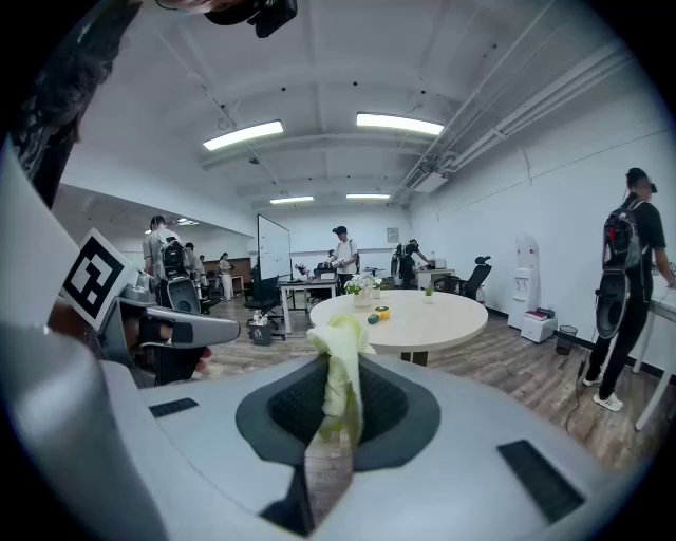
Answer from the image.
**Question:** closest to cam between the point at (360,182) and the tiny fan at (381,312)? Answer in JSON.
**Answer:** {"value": "tiny fan at (381,312)"}

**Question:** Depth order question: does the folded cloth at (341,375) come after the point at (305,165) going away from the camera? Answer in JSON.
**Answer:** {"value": false}

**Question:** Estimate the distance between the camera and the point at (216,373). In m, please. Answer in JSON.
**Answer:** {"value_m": 1.31}

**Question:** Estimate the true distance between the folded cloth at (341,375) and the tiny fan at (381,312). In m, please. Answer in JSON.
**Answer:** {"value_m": 0.66}

